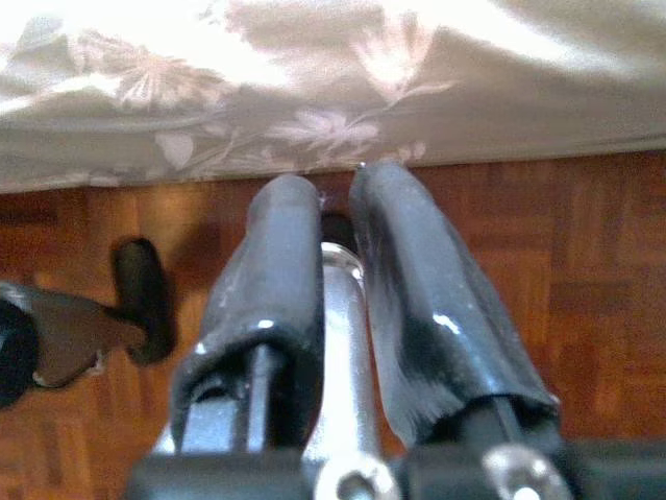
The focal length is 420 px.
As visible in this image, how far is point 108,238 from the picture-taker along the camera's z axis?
0.684 m

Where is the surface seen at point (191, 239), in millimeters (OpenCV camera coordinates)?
(-232, -17, 671)

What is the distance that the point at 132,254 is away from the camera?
608mm

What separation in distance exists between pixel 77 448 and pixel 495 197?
33.81 inches

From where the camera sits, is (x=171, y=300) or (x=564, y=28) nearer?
(x=564, y=28)

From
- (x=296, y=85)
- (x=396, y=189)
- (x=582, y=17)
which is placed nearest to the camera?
(x=396, y=189)

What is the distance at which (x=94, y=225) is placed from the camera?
68.2 centimetres

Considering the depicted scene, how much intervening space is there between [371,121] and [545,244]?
49.5 cm

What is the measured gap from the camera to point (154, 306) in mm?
608

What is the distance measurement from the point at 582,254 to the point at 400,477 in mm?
732

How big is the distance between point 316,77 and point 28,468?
933mm

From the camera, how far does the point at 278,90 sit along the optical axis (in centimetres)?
25.5

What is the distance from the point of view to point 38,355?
1.175 ft

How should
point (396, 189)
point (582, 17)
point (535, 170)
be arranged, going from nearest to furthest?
point (396, 189), point (582, 17), point (535, 170)

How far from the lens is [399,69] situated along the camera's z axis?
240 millimetres

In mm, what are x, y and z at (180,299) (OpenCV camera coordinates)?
(-259, 83, 697)

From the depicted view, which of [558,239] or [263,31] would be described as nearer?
[263,31]

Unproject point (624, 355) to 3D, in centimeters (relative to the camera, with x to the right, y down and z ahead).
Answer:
(49.3, 17.8, 70.0)

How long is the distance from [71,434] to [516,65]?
897 millimetres

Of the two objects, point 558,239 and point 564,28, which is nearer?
point 564,28

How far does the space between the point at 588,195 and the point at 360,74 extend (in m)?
0.552

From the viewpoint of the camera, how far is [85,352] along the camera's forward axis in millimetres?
427

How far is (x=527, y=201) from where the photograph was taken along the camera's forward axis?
65.5 cm
